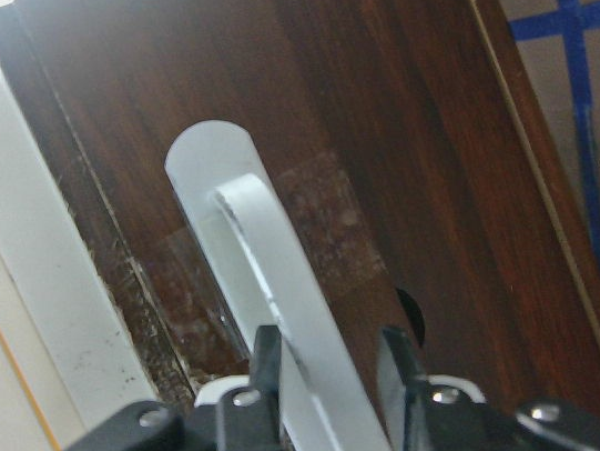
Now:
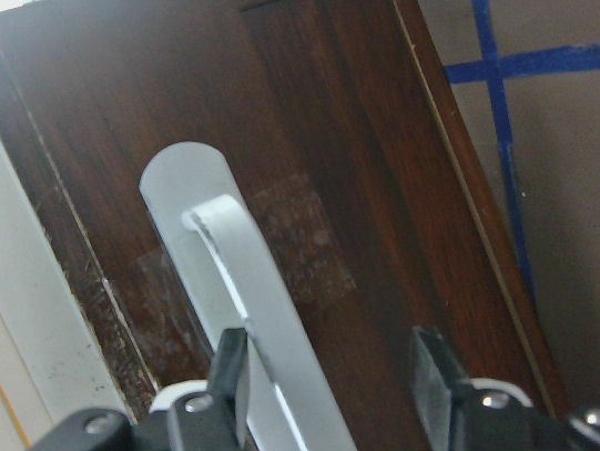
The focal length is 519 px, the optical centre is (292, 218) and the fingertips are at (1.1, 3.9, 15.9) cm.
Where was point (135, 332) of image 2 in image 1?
[165, 316]
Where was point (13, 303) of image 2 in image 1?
[35, 287]
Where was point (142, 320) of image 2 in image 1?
[170, 302]
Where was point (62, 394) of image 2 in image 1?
[90, 387]
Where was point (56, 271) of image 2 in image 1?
[81, 251]
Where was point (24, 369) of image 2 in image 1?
[49, 360]
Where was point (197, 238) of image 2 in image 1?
[222, 218]
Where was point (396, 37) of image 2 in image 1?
out of view
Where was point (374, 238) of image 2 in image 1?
[430, 215]
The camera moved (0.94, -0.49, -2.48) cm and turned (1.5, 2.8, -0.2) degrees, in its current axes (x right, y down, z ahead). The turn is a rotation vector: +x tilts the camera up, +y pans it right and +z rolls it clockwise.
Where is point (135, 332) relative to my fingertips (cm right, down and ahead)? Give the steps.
In image 1: (165, 316)
Lens distortion: small
Corrected for the turn = (165, 316) rotated by (-1.5, -2.8, 0.2) degrees = (137, 331)
Parallax in x = 137 − 135 = 2 px, too small to triangulate
Estimated depth ≈ 20.2 cm
Right of the camera = (x − centre x) × depth / focal length = (135 − 292) × 20.2 / 519 = -6.1 cm
Down from the camera = (y − centre y) × depth / focal length = (332 − 218) × 20.2 / 519 = 4.4 cm
From the fingertips = (right, down, depth) − fingertips = (-6.1, 4.4, 20.2) − (1.1, 3.9, 15.9) = (-7.2, 0.5, 4.3) cm
Between the fingers? no
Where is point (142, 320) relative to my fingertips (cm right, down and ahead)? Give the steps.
In image 1: (170, 302)
Lens distortion: small
Corrected for the turn = (170, 302) rotated by (-1.5, -2.8, 0.2) degrees = (142, 317)
Parallax in y = 317 − 320 = -3 px, too small to triangulate
Estimated depth ≈ 20.1 cm
Right of the camera = (x − centre x) × depth / focal length = (142 − 292) × 20.1 / 519 = -5.8 cm
Down from the camera = (y − centre y) × depth / focal length = (320 − 218) × 20.1 / 519 = 4.0 cm
From the fingertips = (right, down, depth) − fingertips = (-5.8, 4.0, 20.1) − (1.1, 3.9, 15.9) = (-6.9, 0.1, 4.2) cm
Between the fingers? no
